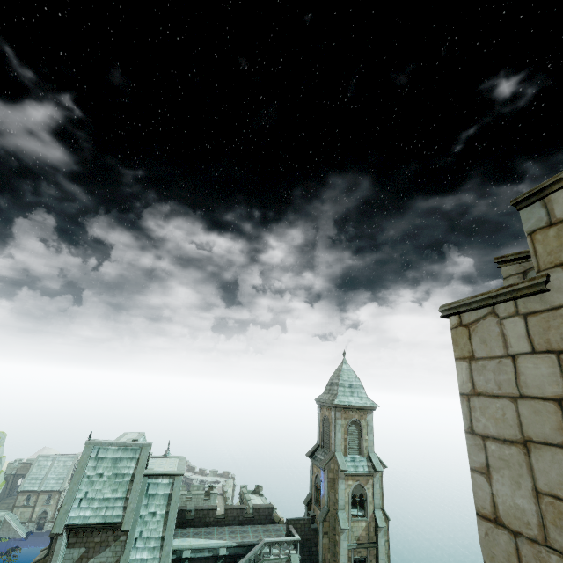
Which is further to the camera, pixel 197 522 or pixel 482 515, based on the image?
pixel 197 522

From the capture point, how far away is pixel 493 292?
2.79m

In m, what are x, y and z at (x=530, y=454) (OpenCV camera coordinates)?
(2.05, 1.42, 2.32)

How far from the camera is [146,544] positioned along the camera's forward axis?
76.4 feet

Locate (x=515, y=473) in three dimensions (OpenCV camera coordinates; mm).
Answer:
(1986, 1628, 2385)

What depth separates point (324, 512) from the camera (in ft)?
94.0

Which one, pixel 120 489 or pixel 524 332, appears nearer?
pixel 524 332

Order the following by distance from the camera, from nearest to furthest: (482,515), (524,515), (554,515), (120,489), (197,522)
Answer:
(554,515) → (524,515) → (482,515) → (120,489) → (197,522)

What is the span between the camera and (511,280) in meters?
3.68

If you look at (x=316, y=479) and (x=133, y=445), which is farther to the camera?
(x=316, y=479)

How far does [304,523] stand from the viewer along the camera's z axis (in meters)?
29.5

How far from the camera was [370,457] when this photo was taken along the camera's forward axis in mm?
31031

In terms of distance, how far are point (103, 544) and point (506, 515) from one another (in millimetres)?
31792

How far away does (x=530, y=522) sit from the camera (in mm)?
2238

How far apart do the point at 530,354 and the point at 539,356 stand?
0.27 ft

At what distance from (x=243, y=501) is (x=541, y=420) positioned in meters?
58.1

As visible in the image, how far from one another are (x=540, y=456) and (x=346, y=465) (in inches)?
1292

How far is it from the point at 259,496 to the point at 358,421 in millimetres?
31116

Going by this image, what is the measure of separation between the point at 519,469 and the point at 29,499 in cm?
9997

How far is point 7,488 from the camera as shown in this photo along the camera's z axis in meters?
65.2

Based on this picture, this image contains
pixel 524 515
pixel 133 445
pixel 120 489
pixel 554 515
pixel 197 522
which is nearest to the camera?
pixel 554 515

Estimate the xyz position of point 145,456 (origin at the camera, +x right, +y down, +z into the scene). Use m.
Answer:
(-12.56, 16.22, 26.02)

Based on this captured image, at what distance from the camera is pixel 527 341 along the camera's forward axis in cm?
247
